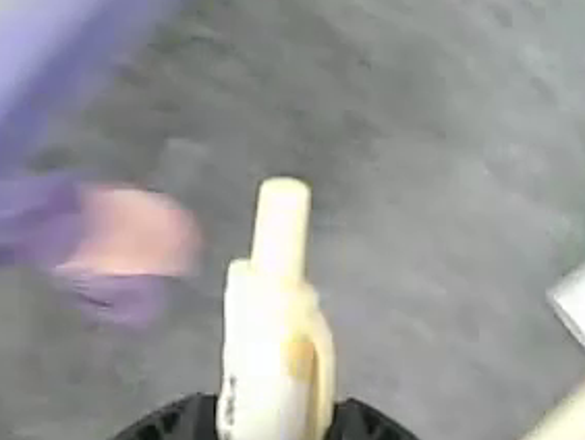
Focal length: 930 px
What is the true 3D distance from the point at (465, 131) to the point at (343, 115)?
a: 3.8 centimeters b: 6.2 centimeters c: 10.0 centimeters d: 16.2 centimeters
a
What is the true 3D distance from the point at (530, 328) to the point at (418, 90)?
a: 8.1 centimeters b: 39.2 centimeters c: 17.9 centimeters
a
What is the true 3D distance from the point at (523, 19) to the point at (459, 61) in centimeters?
2.3 centimeters.
